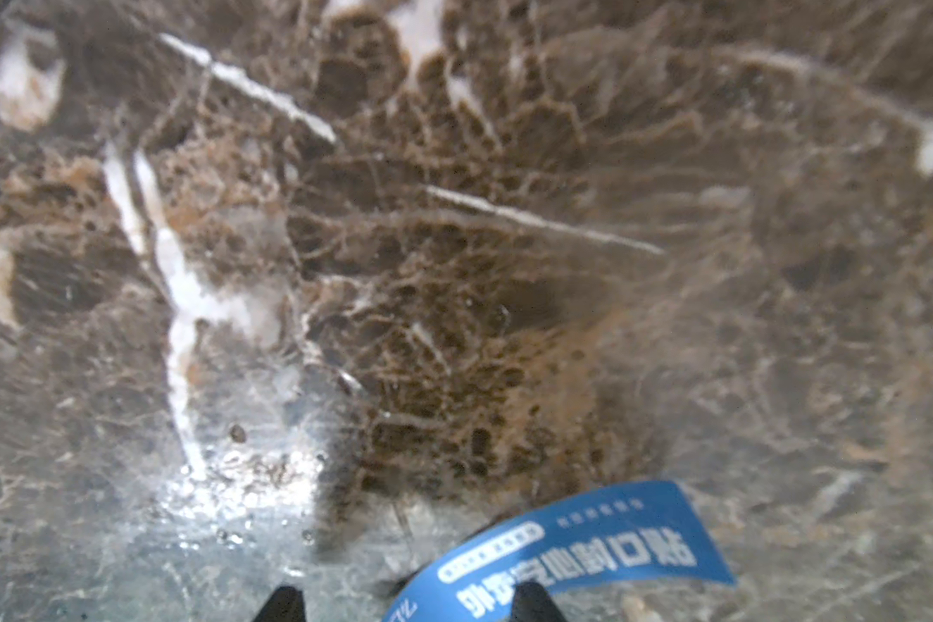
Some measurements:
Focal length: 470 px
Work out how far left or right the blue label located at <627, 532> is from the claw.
Close to 3.9cm to the right.
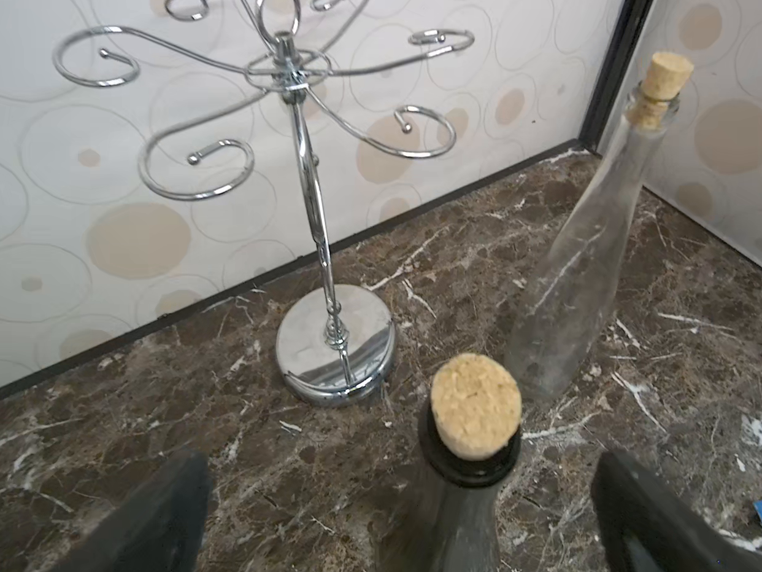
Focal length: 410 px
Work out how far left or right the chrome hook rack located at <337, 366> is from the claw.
Close to 6.9cm to the left.
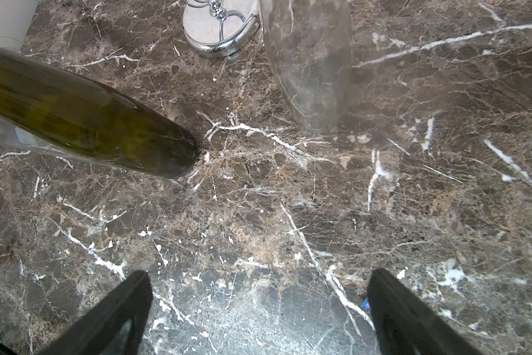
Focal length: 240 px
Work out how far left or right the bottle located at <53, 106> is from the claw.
Close to 16.4cm to the left.
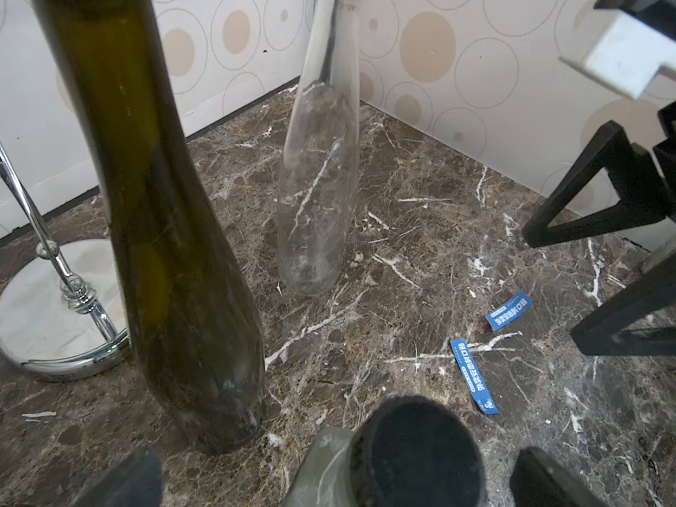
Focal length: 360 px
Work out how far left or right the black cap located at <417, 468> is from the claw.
Close to 1.7cm to the right.
